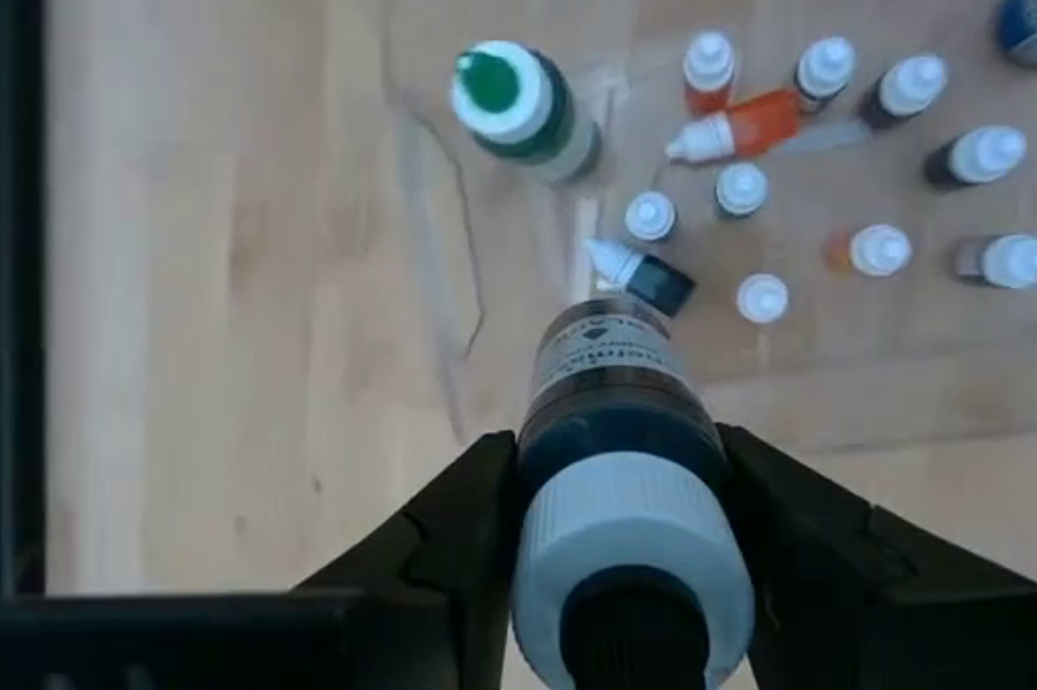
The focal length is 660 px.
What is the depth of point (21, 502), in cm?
35.6
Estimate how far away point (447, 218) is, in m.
0.305
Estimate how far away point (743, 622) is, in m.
0.069
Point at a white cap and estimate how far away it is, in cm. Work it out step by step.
Position in the image: (879, 242)
Opposite edges: (880, 224), (880, 274)
Apparent span = 274 - 224 = 50 px
Physical span: about 1.7 cm
Distance = focal length * physical span / apparent span = 660 * 1.7 / 50 = 22.4 cm
